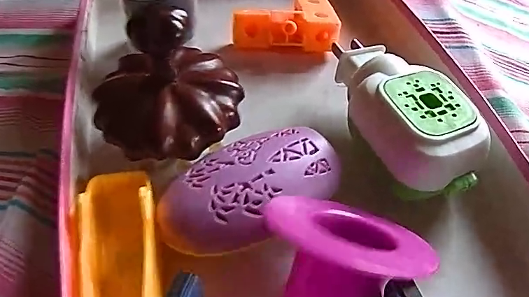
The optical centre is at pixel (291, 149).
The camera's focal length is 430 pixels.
x, y, z in cm of the brown fluted lid relative to the camera (x right, y up, z backward)?
(-4.5, 2.7, -15.9)
